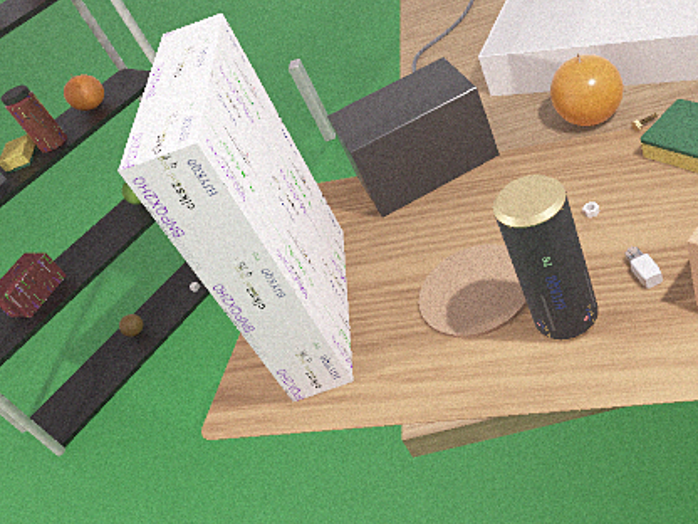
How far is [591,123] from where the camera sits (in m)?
0.74

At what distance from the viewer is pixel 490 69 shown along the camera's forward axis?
0.85 m

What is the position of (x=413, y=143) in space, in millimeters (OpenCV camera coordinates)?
(64, -117, 751)

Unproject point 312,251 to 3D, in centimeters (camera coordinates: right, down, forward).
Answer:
(-2.9, -1.0, 66.6)

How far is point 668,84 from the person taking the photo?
0.76 meters

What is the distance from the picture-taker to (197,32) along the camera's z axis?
24.74 inches

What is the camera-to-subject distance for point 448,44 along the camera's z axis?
1.00 meters

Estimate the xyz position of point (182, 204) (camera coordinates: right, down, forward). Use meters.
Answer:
(-0.107, -0.039, 0.524)

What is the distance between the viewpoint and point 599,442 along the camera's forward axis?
1.36 m

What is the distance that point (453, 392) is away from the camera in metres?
0.60

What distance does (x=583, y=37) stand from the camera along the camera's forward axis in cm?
88.4

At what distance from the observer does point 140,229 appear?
193.9cm
